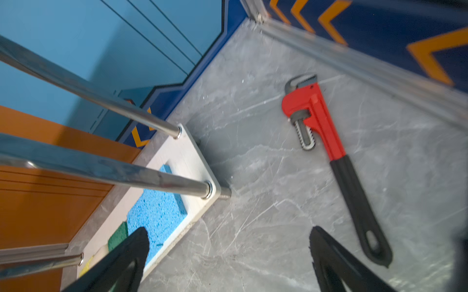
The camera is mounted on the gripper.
Q: I need the offset from my fingertips to the red wrench seen at <319, 113> along my own left/right, up/down and forward/back axes. Use meters.
A: right by 0.145, then up by 0.008, then forward by 0.198
